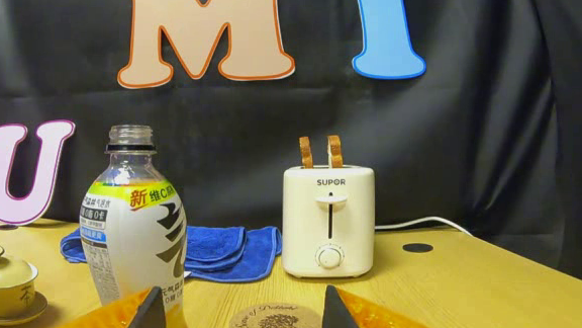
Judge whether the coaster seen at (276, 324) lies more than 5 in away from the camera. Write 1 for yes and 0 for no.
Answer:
1
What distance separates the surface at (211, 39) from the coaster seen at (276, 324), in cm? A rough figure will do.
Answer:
It's about 58 cm.
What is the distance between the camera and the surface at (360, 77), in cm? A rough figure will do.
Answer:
Approximately 65 cm.
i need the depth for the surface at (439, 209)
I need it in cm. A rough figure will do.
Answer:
Approximately 67 cm.
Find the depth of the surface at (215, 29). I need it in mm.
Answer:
Somewhere near 594 mm.
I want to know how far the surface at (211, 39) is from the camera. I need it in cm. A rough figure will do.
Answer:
Its depth is about 60 cm.
